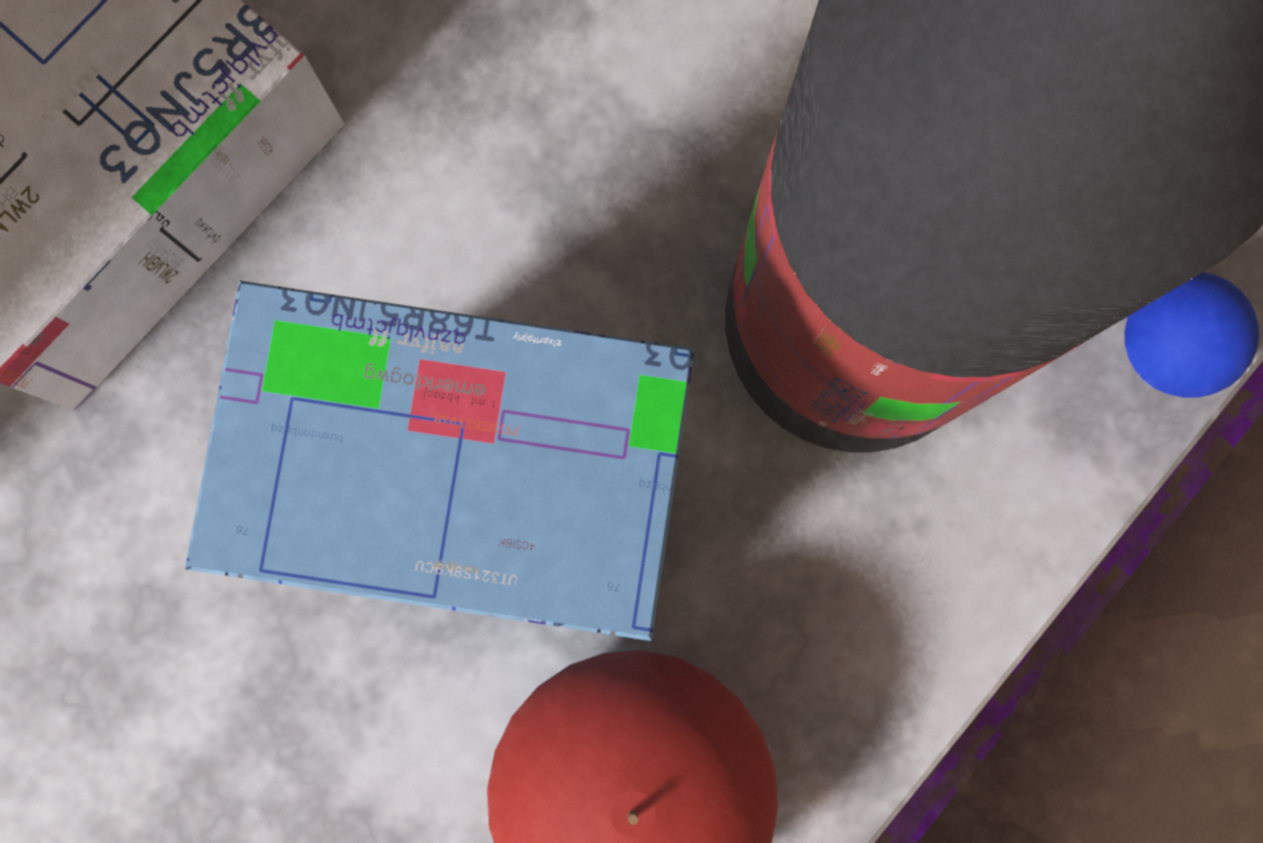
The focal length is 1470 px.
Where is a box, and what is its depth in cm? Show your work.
Position in the image: (442, 460)
Edges: (212, 425), (672, 494)
Size in pixels = sqrt((672 - 212)**2 + (494 - 425)**2) = 465 px
True size ~ 9.8 cm
Depth = focal length * true size / size in pixels = 1470 * 9.8 / 465 = 31.0 cm
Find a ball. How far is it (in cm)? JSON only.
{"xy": [1194, 338], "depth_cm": 44.6}
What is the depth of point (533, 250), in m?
0.49
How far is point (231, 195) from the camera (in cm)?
46.0
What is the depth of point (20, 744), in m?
0.47
